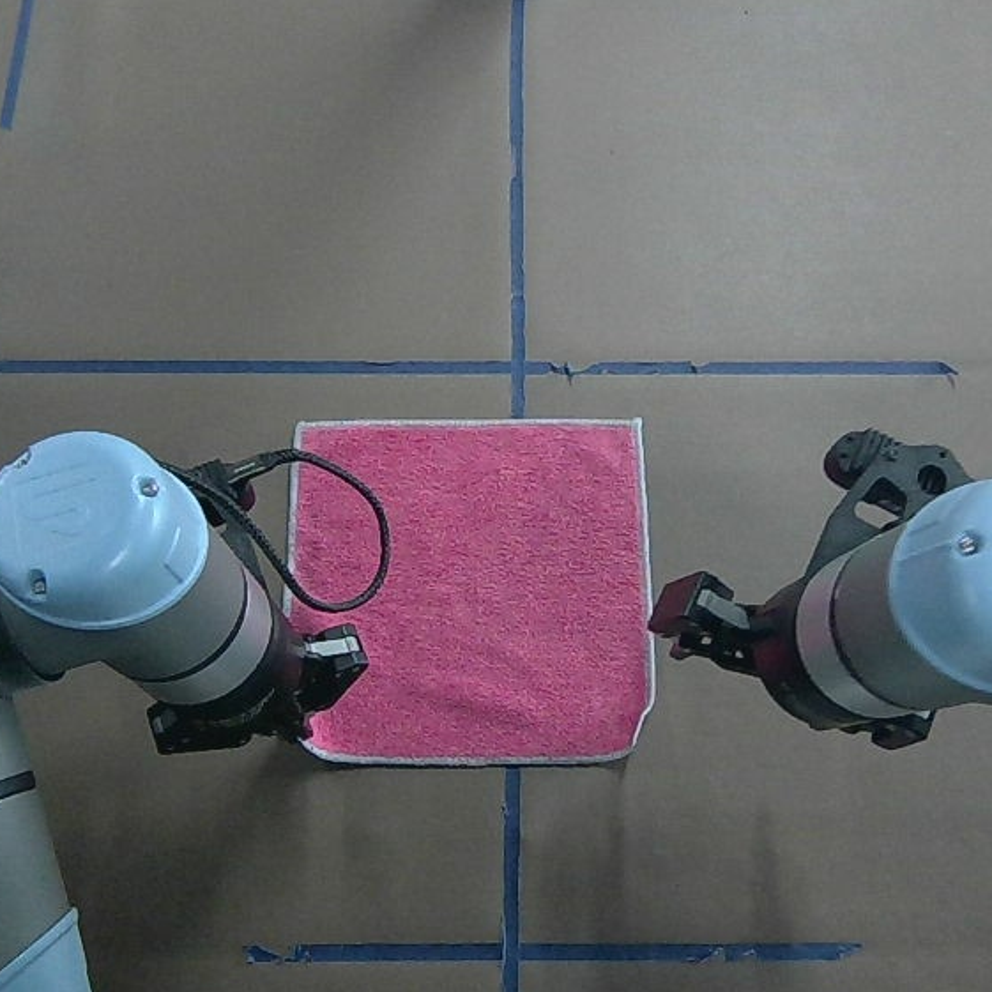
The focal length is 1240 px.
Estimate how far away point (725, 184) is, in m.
0.951
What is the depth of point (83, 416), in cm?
88.6
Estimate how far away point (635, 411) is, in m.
0.888
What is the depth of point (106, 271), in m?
0.926
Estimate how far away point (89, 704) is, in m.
0.806
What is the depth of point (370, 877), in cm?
76.7
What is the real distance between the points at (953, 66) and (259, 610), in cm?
74.1
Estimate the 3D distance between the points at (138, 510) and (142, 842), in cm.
38.2
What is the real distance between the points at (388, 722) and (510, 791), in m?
0.091
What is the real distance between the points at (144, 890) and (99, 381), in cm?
36.0
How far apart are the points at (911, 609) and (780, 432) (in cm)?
45.0
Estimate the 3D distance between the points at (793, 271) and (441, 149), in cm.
28.9
